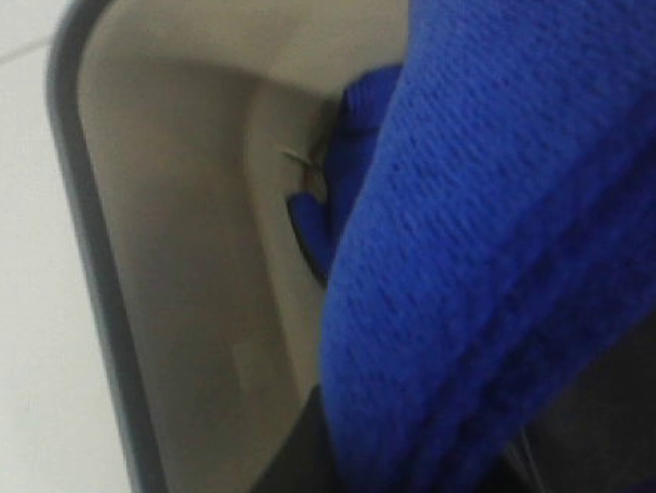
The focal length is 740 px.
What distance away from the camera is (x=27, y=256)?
1.699 feet

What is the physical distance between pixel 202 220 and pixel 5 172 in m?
0.255

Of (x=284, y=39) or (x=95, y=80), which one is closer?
(x=95, y=80)

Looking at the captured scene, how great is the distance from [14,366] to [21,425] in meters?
0.039

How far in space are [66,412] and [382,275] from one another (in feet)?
1.477

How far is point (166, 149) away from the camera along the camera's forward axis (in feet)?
1.094

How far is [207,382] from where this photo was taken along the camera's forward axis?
29.7cm

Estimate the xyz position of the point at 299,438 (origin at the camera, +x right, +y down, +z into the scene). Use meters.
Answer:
(-0.004, 0.025, 0.098)

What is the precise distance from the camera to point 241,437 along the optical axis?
0.998ft

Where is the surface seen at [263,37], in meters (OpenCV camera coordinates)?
(-0.028, -0.093, 0.333)

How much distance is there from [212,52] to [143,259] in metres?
0.100

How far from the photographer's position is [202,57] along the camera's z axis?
1.078 feet

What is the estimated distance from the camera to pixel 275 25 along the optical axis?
0.328 meters

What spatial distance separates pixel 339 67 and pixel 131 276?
6.21 inches

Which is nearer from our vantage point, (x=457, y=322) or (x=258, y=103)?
(x=457, y=322)

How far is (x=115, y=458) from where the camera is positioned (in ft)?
1.564

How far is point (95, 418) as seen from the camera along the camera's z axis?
19.08 inches

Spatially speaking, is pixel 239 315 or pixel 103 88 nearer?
pixel 103 88

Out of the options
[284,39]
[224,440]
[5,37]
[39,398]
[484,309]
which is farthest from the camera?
[5,37]

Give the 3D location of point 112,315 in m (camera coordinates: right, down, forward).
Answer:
(-0.074, 0.024, 0.261)

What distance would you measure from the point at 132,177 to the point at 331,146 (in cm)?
13.0

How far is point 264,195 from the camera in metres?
0.406

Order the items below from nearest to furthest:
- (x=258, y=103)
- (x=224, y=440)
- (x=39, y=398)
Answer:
(x=224, y=440)
(x=258, y=103)
(x=39, y=398)
